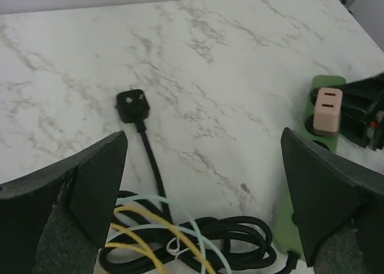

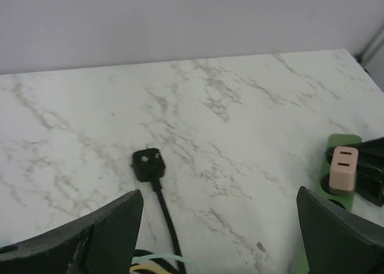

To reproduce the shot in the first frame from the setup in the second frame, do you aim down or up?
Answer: Down
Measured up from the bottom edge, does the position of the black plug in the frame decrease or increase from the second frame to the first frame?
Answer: Increase
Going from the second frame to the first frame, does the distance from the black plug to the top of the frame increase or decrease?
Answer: Decrease
